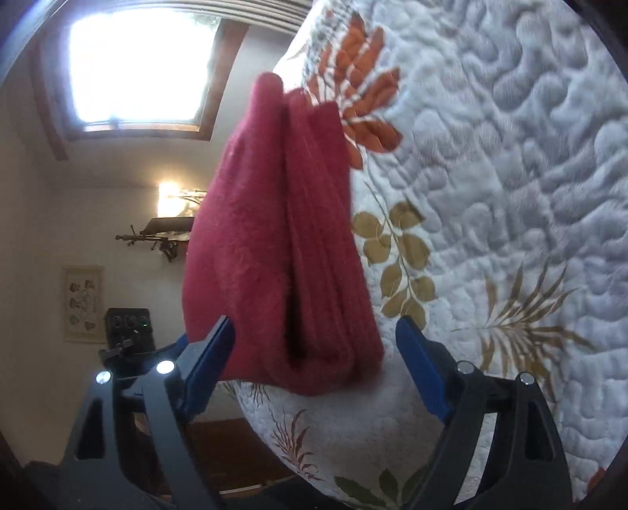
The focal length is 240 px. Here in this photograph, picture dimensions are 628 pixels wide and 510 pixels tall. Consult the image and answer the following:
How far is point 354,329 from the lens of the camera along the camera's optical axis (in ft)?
0.488

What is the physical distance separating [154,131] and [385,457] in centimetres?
265.0

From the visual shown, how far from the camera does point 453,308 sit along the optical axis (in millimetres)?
139

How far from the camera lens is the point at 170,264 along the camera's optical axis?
2327 mm

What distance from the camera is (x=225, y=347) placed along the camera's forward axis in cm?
9.9

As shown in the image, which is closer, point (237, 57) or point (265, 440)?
point (265, 440)

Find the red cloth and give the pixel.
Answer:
(275,235)

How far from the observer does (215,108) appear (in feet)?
5.553

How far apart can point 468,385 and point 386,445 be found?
0.122 m

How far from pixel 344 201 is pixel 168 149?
2646 millimetres

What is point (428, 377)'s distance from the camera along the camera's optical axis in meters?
0.077

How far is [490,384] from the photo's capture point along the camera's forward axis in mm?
60

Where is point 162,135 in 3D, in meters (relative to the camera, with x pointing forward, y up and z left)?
(1.804, 1.207, 1.513)

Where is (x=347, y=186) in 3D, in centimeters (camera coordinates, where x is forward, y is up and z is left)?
(17.4, 5.3, -2.5)

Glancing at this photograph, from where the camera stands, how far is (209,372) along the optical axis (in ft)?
0.270

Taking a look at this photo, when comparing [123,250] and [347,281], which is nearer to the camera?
[347,281]

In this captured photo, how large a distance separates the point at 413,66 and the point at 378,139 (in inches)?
2.49

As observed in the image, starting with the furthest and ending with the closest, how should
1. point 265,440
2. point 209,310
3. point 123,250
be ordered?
point 123,250
point 265,440
point 209,310
